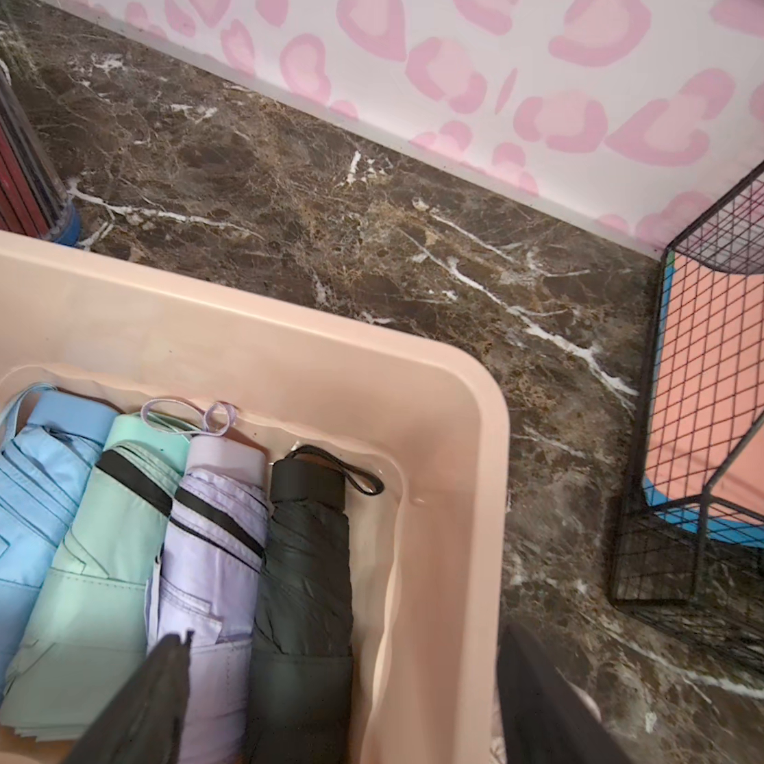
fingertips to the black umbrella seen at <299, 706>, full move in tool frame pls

1.5 centimetres to the left, then 13.6 centimetres down, then 7.5 centimetres forward

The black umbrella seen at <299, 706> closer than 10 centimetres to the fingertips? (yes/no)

no

